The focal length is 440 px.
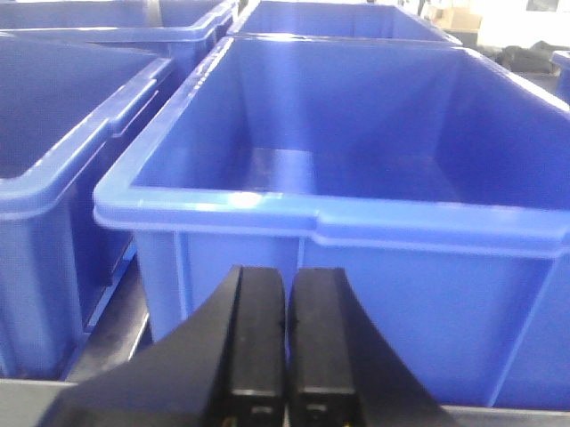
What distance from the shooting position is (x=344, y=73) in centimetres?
62.6

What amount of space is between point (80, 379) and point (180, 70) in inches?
14.54

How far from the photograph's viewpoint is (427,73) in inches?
24.52

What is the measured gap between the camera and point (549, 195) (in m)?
0.389

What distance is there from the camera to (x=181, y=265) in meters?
0.242

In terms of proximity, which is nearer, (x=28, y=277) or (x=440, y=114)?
(x=28, y=277)

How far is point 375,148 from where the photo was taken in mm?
676

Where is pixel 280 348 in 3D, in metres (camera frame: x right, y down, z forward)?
(0.001, 0.030, 0.086)

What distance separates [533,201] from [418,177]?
0.704ft

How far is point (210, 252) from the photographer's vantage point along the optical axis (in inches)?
9.51

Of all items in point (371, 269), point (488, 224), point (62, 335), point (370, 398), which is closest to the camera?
point (370, 398)

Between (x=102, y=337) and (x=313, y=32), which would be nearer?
(x=102, y=337)

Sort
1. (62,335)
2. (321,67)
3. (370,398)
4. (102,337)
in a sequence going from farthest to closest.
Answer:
(321,67)
(102,337)
(62,335)
(370,398)

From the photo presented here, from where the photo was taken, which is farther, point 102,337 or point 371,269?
point 102,337

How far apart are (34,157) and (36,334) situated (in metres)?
0.362

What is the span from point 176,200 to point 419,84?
0.504 meters

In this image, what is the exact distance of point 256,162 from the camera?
2.119 feet

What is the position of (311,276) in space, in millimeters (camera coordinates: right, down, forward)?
(9, 20, 107)

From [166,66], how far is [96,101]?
118mm

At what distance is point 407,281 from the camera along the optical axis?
0.243 m

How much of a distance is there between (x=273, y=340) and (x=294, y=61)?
22.69 inches

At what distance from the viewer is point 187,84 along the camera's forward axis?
0.406 metres

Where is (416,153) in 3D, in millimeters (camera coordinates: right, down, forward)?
(217, -62, 676)
